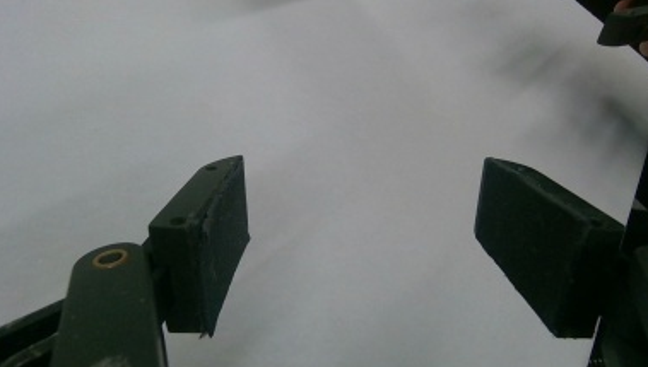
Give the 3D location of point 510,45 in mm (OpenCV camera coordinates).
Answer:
(176, -131, 346)

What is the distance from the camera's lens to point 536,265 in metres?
0.082

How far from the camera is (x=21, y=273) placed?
129 mm

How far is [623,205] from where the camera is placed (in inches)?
11.48

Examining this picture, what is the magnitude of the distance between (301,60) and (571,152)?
232mm

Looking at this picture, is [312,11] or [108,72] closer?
[108,72]

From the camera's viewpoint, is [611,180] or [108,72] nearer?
[108,72]

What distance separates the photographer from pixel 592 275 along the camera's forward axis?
0.071 meters

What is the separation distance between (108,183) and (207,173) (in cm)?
8.6

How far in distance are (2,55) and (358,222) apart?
0.590 feet

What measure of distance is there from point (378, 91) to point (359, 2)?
91 mm

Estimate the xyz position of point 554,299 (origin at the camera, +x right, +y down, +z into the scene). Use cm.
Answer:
(4.8, 2.4, 7.6)

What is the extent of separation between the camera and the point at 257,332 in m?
0.148

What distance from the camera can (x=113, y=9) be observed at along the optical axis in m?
0.197

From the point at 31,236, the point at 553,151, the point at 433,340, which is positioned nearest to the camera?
the point at 31,236

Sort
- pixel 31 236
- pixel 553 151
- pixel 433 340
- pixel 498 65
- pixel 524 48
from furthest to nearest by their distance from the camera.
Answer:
pixel 524 48
pixel 498 65
pixel 553 151
pixel 433 340
pixel 31 236

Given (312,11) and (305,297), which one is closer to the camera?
(305,297)

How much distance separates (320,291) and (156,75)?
0.134 meters

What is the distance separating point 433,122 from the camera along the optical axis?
25.2 cm

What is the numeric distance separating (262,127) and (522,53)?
283 millimetres

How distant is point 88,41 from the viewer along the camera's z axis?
0.597ft

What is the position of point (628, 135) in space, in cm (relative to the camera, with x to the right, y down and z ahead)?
(28.9, -4.6, 34.8)

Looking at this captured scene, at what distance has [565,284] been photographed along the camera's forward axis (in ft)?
0.242
